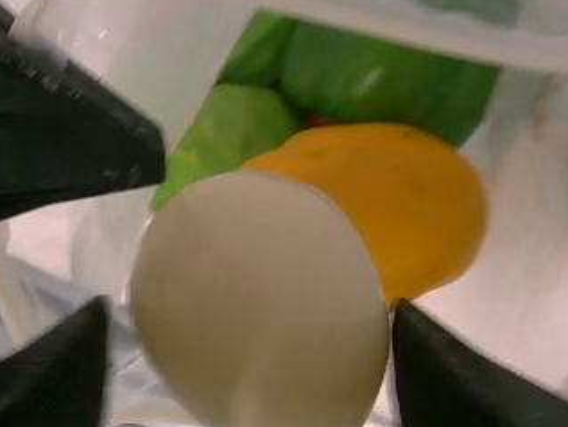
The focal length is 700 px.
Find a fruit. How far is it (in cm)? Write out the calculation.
Pixel: (407, 189)
Edges: (315, 127), (468, 266)
Size in the image = √((468 − 315)² + (266 − 127)²) = 207 px
Actual size ≈ 6.9 cm
Depth = focal length × actual size / size in the image = 700 × 6.9 / 207 = 23.3 cm
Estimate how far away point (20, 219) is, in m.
0.433
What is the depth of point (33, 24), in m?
0.144
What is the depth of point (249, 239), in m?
0.141
